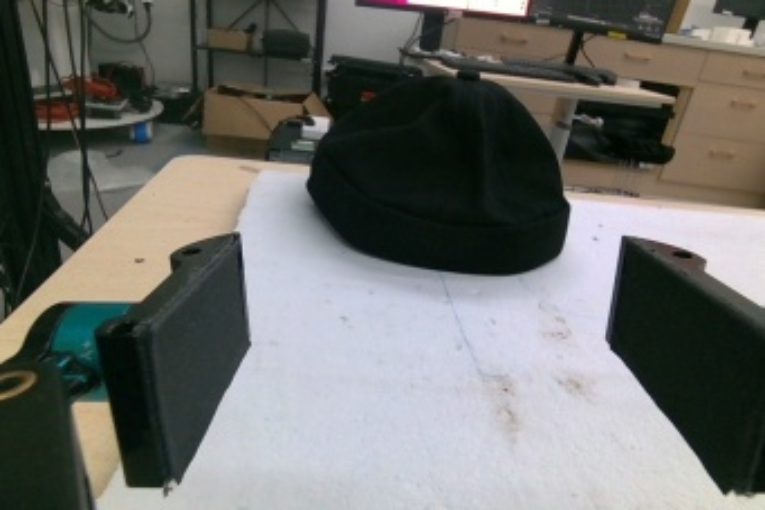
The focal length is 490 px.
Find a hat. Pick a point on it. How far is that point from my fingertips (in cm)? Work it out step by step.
Where the fingertips would meet: at (423, 272), depth: about 11.4 cm
Hat: at (440, 171), depth: about 30.9 cm
Forward = object depth - fingertip depth = 30.9 - 11.4 = 19.5 cm
Right of the fingertips: about 2.8 cm
Down from the fingertips: about -5.0 cm
Straight-line distance = sqrt(forward^2 + right^2 + down^2) = sqrt(19.5^2 + 2.8^2 + (-5.0)^2) = 20.3 cm
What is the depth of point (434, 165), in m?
0.311
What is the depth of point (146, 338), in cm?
6.5
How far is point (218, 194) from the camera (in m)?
0.421
